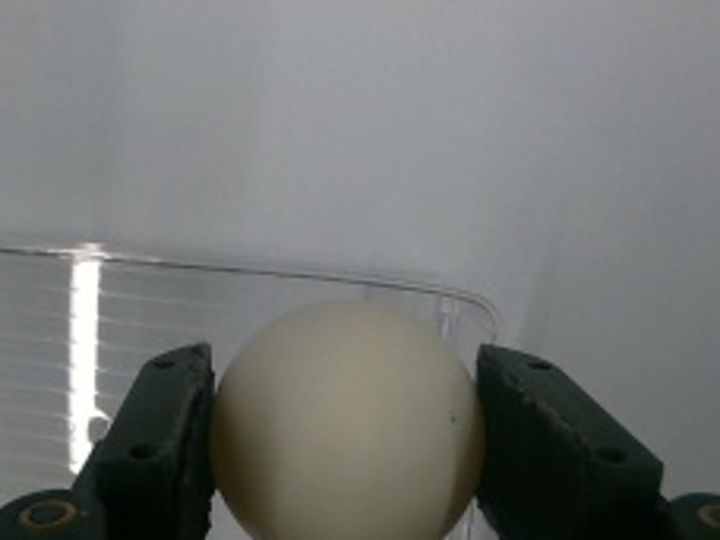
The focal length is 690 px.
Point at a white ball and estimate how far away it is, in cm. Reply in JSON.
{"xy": [345, 424], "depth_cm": 8.0}
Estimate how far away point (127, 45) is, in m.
0.250
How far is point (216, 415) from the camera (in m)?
0.089
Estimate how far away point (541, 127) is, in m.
0.243
